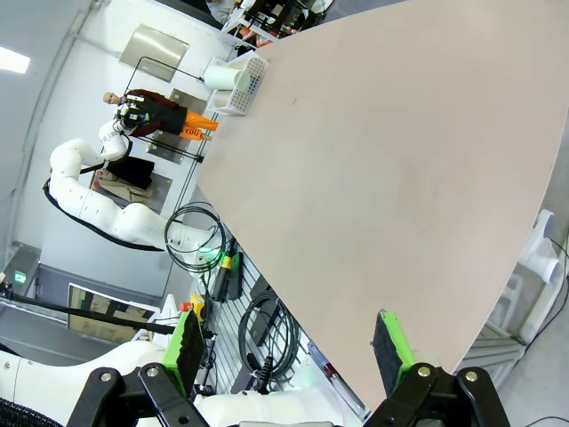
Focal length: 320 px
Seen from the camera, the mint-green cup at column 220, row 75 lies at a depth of 954 mm.
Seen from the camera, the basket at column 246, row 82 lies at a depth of 940 mm.
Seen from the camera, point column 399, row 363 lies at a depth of 100 mm.
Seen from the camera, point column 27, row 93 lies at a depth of 2564 mm.
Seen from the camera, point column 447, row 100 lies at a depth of 362 mm.
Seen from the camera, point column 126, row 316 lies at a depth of 1137 mm.
